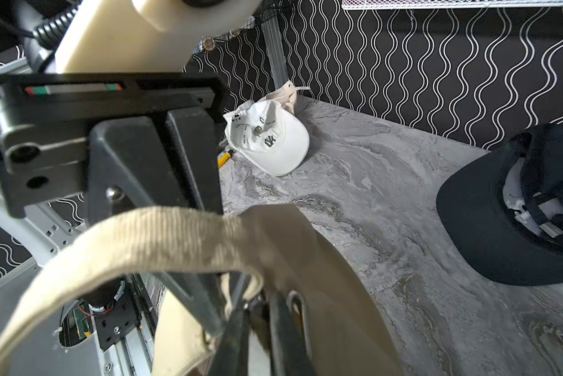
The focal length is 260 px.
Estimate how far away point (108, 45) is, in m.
0.10
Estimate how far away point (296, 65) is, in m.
0.96
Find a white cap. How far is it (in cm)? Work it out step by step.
Location: (267, 133)
Opposite edges: (237, 109), (299, 164)
Apparent span = sqrt((299 - 237)**2 + (164 - 109)**2) = 83 px
Actual span ~ 24.0 cm
Depth = focal length * actual span / apparent span = 260 * 24.0 / 83 = 75.2 cm
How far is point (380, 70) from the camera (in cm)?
70.8
